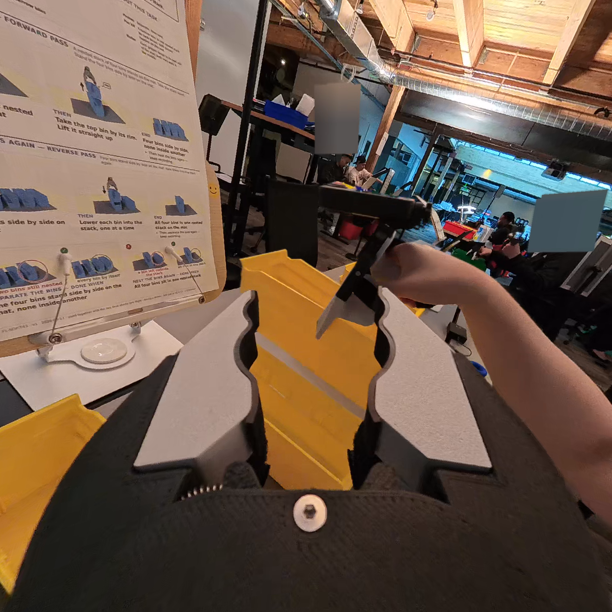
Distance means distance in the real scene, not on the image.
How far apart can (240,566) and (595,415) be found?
0.365 m

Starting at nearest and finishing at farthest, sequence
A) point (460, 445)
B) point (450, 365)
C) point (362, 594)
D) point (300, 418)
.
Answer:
point (362, 594) → point (460, 445) → point (450, 365) → point (300, 418)

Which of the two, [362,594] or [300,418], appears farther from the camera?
[300,418]

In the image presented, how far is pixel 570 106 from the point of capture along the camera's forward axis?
439.5 centimetres

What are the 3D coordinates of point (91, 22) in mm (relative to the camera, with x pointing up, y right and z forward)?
(303, -228, 330)

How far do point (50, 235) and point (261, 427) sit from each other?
14.35 inches

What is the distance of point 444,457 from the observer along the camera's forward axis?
0.060 metres

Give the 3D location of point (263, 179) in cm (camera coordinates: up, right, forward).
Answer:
(133.4, -44.0, 312.1)

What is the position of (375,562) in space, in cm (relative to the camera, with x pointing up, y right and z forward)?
(-4.0, 1.1, 4.2)

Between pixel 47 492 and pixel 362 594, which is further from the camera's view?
pixel 47 492

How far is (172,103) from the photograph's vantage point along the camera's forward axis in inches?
16.19

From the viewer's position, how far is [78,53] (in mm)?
322

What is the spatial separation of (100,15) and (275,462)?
1.827 feet

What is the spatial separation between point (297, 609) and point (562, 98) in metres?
6.695

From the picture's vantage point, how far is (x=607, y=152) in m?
4.599

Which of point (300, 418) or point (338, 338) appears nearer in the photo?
point (338, 338)

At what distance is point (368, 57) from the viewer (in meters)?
4.787

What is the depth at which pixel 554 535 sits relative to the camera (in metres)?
0.047

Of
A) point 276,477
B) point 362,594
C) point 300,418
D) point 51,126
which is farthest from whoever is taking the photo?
point 300,418

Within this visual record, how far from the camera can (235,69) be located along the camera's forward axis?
4.766 m

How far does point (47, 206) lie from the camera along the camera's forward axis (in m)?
0.316

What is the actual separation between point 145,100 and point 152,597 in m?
0.489

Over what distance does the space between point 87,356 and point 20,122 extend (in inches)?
12.61
